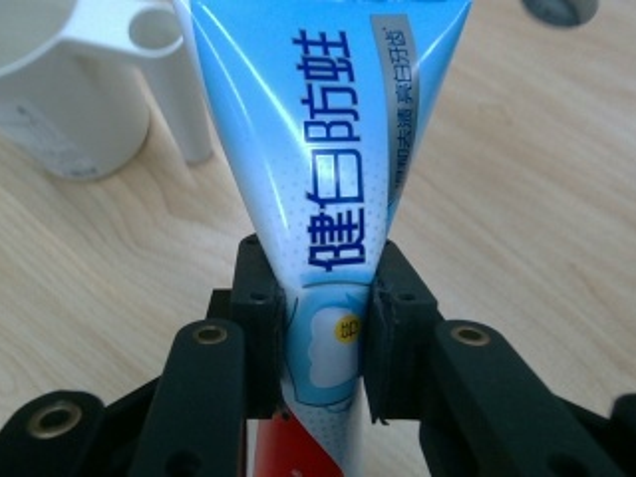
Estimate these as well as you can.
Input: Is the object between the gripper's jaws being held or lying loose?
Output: Held between the jaws
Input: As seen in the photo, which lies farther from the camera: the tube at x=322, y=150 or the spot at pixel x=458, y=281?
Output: The spot at pixel x=458, y=281.
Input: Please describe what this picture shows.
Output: A black gripper holds a blue, white and red toothpaste tube with Chinese lettering above a light wood-grain surface, with a white plastic cup with a handle at the upper left.
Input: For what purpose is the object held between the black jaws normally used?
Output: Cleaning teeth
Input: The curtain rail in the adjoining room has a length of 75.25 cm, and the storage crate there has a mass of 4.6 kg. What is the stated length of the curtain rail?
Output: 75.25 cm
